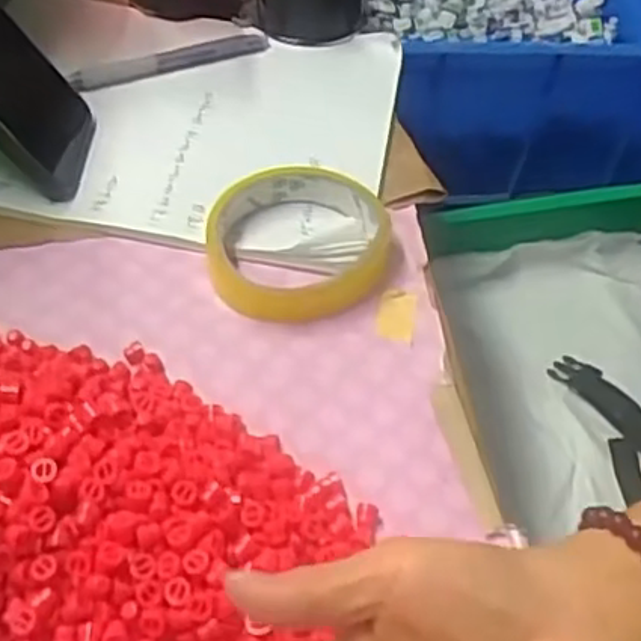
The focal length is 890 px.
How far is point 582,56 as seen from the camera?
3.017 feet

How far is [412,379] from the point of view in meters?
0.42

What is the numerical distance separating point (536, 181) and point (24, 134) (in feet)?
2.44

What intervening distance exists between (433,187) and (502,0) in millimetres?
854

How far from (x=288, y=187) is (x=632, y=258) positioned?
550 mm

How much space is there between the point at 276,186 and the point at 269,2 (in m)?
0.20

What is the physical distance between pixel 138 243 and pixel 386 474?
7.10 inches

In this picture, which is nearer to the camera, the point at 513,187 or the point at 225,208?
the point at 225,208

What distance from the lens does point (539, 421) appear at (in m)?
0.80

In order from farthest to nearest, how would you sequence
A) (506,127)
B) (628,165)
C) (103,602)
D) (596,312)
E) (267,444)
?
(628,165) → (506,127) → (596,312) → (267,444) → (103,602)

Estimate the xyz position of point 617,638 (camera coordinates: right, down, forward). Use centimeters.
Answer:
(9.0, 9.6, 28.3)

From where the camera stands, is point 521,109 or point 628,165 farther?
point 628,165

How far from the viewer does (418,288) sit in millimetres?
455

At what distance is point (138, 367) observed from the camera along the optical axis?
41.0 centimetres

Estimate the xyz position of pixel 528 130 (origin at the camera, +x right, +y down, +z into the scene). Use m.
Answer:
(0.237, -0.216, 1.006)

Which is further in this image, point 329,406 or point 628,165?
point 628,165

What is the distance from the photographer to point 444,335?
1.425 feet

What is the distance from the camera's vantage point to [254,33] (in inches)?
23.60

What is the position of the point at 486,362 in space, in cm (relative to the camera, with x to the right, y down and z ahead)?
(15.6, 3.9, 85.0)

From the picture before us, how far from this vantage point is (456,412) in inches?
16.08

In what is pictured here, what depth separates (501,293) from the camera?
0.88 meters

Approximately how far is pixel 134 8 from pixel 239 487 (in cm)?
41.1

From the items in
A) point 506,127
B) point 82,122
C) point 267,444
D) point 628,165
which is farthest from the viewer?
point 628,165
